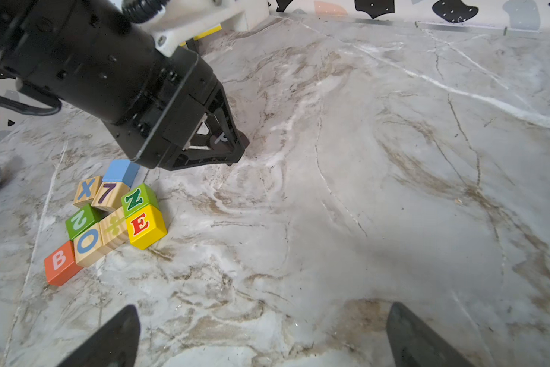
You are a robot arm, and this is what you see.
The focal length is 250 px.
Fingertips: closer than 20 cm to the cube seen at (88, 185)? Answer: no
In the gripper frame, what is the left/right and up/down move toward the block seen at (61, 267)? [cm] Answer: 19.9 cm to the left, then 9.8 cm down
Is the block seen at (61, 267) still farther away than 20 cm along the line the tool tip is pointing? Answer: no
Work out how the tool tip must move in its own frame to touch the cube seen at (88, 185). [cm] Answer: 20.9 cm to the left, then 5.6 cm down, then 19.5 cm forward
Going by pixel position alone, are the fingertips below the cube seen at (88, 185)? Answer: yes
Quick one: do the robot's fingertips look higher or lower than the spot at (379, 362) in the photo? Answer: higher
